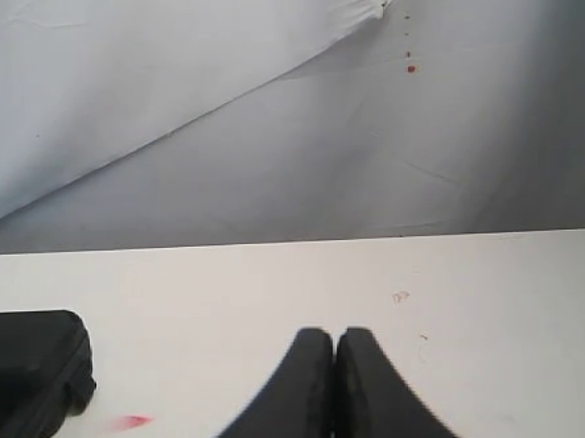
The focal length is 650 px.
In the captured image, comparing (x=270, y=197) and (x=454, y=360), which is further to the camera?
(x=270, y=197)

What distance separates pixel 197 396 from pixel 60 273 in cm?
27.6

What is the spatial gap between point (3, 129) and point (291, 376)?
0.90m

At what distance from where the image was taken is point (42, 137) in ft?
2.97

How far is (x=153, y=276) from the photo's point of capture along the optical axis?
66.2cm

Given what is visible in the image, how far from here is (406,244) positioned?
2.231 feet

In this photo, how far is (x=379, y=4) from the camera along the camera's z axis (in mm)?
830

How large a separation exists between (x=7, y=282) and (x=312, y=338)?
63.3 centimetres

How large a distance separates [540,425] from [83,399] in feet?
1.04

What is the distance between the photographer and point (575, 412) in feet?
1.40

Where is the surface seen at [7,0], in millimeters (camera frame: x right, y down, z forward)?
(-350, -269, 832)

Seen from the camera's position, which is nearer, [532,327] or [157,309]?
[532,327]

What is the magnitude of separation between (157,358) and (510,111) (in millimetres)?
601

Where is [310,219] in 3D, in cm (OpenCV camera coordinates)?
(2.8, 0.1, 96.8)

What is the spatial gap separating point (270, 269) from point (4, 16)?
19.18 inches

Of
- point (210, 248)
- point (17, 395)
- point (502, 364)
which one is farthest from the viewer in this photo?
point (210, 248)

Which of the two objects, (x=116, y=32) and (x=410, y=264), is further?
(x=116, y=32)

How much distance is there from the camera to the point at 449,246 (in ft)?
2.20

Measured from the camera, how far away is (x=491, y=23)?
83.8 cm

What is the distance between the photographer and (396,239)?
0.70 metres

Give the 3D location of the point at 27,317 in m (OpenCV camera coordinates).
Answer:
(-0.195, 0.073, 0.492)

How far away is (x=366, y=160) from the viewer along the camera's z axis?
92.5 centimetres

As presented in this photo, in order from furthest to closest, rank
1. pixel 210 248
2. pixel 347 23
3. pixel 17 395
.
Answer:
pixel 347 23 > pixel 210 248 > pixel 17 395
